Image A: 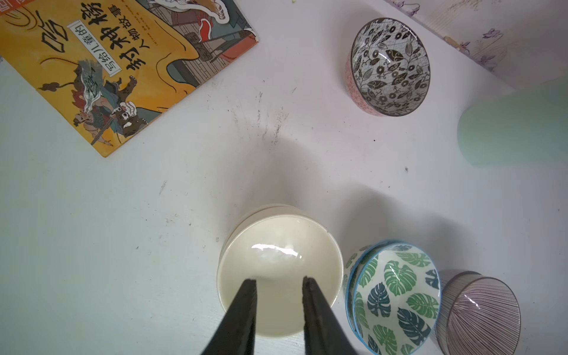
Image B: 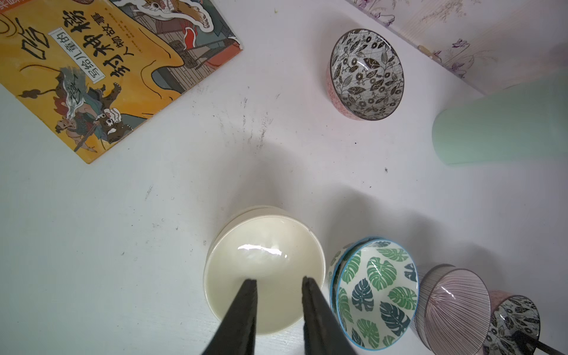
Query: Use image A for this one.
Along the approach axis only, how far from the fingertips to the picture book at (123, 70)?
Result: 18.6 cm.
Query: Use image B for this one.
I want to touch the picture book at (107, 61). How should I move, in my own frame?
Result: Left by 19.4 cm, up by 9.4 cm, forward by 19.1 cm.
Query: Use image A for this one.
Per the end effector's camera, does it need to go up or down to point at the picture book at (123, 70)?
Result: Up.
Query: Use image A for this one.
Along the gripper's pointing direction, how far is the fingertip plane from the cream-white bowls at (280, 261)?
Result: 9.6 cm.
